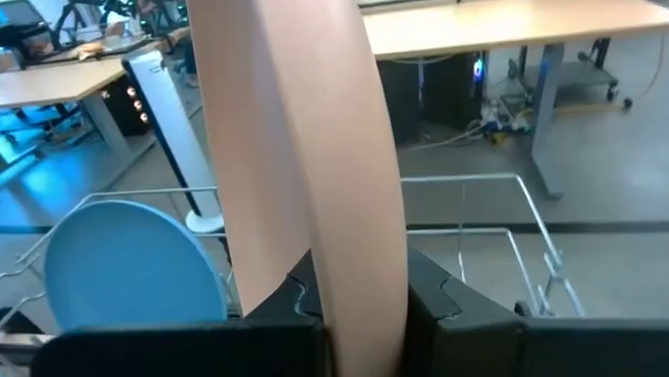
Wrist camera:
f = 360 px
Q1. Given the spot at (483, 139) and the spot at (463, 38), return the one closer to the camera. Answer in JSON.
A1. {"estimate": "spot at (463, 38)"}

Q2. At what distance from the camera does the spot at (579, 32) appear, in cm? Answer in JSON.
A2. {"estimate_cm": 129}

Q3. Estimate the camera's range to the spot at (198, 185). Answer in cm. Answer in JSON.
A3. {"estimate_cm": 186}

